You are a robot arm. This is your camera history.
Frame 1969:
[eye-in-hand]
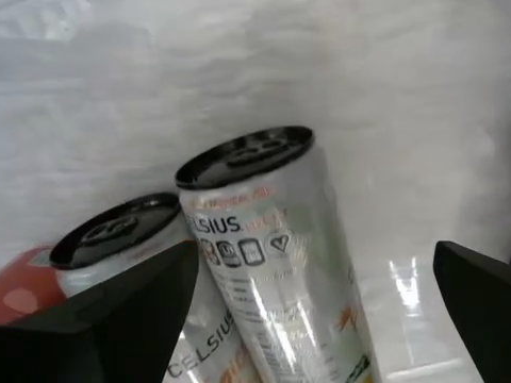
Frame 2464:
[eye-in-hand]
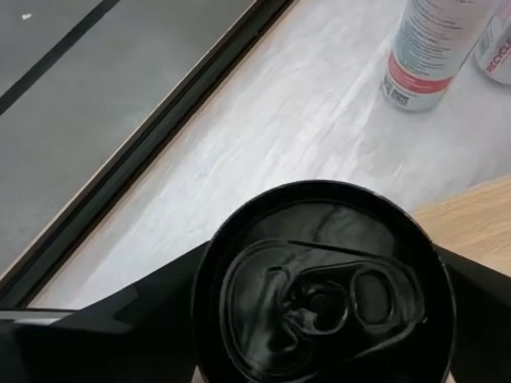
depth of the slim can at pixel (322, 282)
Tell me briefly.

It's roughly 6.8 cm from the lens.

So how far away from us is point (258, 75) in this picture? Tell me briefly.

Maybe 33.3 cm.

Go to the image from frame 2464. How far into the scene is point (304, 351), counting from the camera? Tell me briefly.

6.4 cm or so.

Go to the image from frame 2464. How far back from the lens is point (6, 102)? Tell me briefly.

Point (6, 102) sits about 155.3 cm away.

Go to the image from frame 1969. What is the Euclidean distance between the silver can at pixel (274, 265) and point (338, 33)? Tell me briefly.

Straight line: 9.5 cm.

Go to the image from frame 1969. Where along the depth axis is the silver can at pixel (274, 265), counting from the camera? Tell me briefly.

About 11.7 cm.

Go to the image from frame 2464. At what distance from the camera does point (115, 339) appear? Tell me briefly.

Its depth is about 5.5 cm.

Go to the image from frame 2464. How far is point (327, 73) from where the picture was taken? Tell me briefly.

Roughly 32.6 cm.

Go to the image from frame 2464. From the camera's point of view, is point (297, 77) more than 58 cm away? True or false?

False.

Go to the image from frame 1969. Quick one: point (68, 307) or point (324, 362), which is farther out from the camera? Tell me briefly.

Point (324, 362) is deeper.

